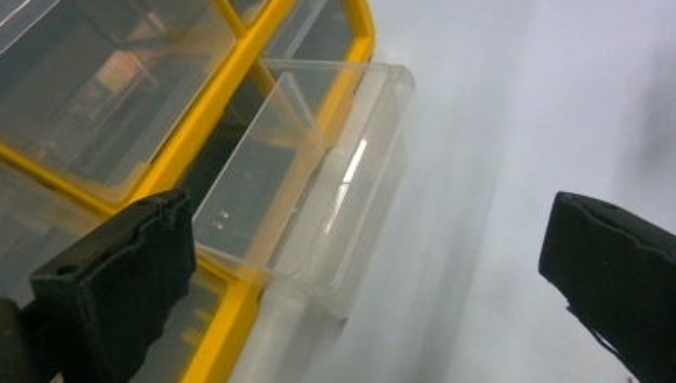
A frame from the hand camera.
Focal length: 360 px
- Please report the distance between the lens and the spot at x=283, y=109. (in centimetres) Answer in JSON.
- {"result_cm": 21.9}
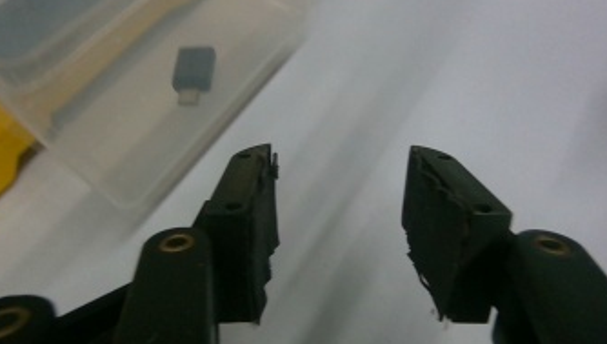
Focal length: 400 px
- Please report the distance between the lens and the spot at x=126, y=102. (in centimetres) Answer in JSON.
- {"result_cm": 18.5}
